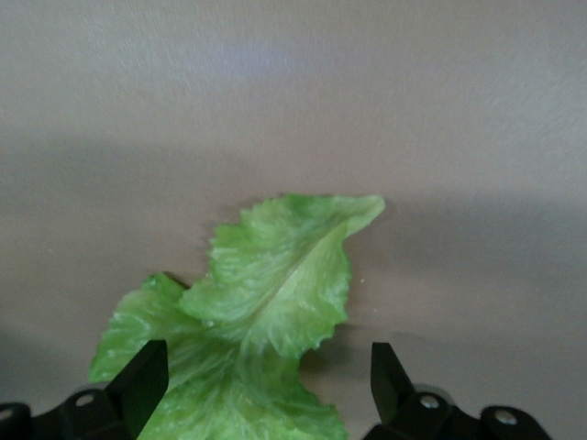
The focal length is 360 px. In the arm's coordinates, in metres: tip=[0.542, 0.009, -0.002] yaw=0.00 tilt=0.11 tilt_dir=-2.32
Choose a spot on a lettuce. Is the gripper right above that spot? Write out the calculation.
Lettuce: at (270, 300)
Spot straight below the gripper: (272, 350)
Error right in the image ≈ 0.001 m
Error up in the image ≈ 0.028 m
Image right, in the arm's axes = (cos(yaw), sin(yaw)) = (cos(0.00), sin(0.00)) = (1.000, 0.000)
Image up, in the arm's axes = (-sin(yaw), cos(yaw)) = (0.000, 1.000)
Move = error right * image right + error up * image up = 0.001 * (1.000, 0.000) + 0.028 * (0.000, 1.000) = (0.001, 0.028) m
Target = tip + move = (0.542, 0.009) + (0.001, 0.028) = (0.543, 0.037) m
Distance to move = sqrt(0.001^2 + 0.028^2) = 0.028 m
Lined up (within 0.02 m)? 0.028 >= 0.02, so no
